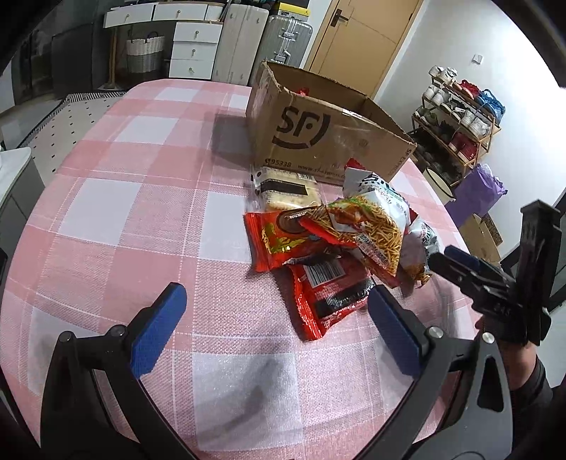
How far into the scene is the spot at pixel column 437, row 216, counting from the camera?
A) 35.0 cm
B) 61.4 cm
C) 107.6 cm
A
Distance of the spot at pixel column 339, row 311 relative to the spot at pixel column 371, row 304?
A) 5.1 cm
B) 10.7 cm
A
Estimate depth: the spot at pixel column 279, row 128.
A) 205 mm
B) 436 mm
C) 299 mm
A
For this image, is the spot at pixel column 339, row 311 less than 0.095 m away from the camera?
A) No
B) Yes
A
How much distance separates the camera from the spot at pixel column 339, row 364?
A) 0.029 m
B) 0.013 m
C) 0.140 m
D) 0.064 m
C
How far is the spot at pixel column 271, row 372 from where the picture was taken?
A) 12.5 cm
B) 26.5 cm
A
